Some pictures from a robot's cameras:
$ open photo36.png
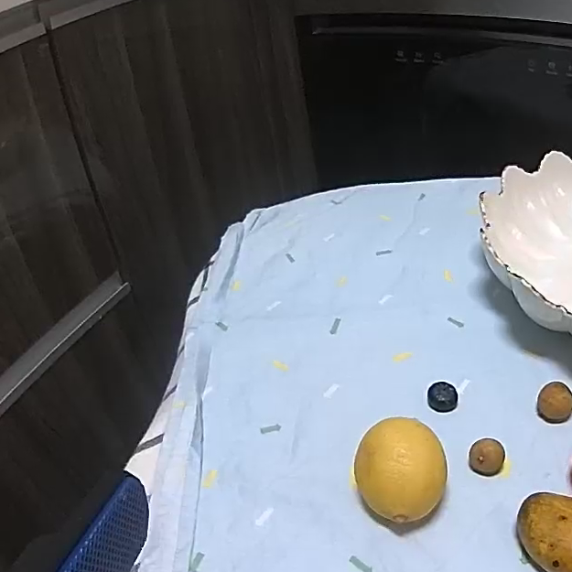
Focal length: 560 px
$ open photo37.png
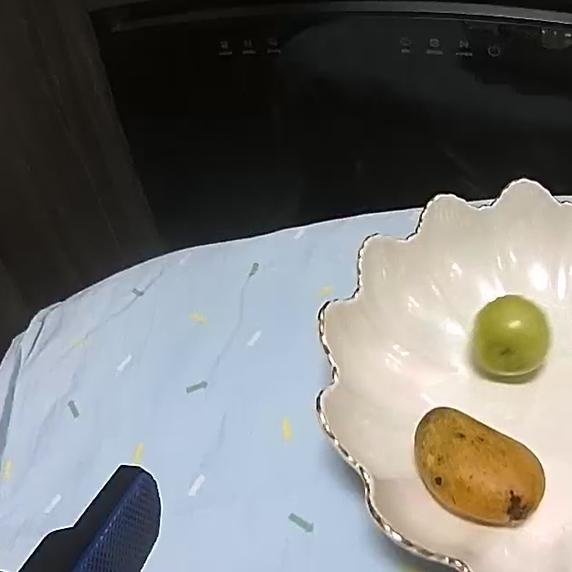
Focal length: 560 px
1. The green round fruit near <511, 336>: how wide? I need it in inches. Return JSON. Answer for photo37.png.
{"estimate_in": 1.9}
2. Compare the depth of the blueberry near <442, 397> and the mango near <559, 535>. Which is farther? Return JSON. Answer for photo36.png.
{"estimate": "blueberry"}
